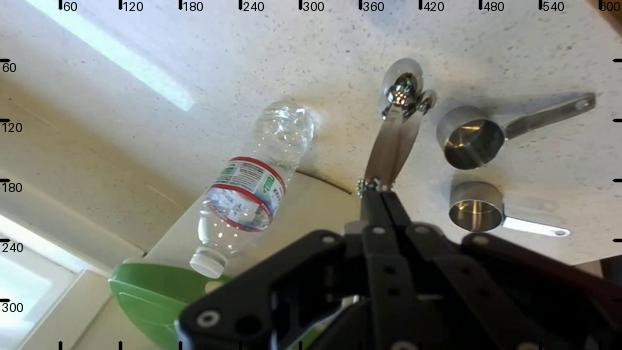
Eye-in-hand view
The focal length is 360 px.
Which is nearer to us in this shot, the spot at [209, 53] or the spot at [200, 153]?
That would be the spot at [209, 53].

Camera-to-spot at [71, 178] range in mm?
It's roughly 606 mm from the lens.

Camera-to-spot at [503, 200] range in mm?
401 mm, roughly.

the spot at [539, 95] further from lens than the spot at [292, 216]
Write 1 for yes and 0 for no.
0

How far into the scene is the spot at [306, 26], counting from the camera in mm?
About 326 mm from the camera.

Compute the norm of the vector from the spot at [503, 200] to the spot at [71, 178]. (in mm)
Just about 658 mm.

